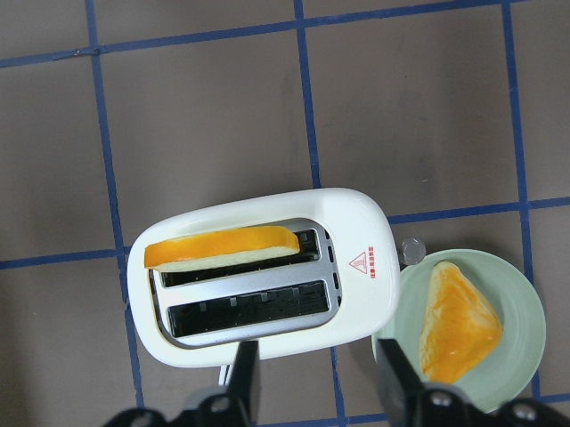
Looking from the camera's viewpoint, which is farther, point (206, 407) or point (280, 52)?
point (280, 52)

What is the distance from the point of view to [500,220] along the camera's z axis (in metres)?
0.491

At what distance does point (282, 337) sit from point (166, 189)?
25.2cm

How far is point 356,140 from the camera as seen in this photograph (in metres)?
0.487

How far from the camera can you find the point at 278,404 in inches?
19.92

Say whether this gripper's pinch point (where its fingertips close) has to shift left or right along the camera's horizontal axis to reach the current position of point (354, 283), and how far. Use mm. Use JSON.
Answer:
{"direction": "right", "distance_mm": 40}

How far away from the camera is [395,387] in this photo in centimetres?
13.3

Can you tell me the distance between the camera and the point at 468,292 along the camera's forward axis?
0.457m

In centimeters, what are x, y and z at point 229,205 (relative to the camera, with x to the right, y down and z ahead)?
(-5.0, -0.4, 33.8)

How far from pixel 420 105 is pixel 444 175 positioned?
0.288 feet

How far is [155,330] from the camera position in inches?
13.02

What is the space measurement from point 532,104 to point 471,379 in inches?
13.20

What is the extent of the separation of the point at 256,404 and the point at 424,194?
1.299 feet

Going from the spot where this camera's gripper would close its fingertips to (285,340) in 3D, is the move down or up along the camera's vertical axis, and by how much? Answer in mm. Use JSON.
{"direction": "down", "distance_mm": 44}

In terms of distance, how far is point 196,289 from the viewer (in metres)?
0.336

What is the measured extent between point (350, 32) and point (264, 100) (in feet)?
0.415

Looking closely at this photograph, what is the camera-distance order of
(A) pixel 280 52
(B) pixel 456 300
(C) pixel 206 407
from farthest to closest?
(A) pixel 280 52, (B) pixel 456 300, (C) pixel 206 407

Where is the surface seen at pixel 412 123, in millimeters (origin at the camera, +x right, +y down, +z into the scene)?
(144, -103, 485)

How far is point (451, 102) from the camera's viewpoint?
48.3cm

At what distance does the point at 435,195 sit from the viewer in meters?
0.490

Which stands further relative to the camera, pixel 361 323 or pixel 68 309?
pixel 68 309

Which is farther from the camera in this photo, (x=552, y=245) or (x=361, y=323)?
(x=552, y=245)

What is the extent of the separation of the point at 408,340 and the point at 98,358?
1.251 ft

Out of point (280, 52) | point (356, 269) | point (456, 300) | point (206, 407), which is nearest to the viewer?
point (206, 407)

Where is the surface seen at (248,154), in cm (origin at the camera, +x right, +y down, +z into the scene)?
(-4.9, -6.7, 48.9)

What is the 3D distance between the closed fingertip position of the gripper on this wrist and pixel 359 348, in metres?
0.366

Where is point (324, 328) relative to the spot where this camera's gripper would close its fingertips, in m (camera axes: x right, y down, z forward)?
(0.017, 0.034, 0.170)
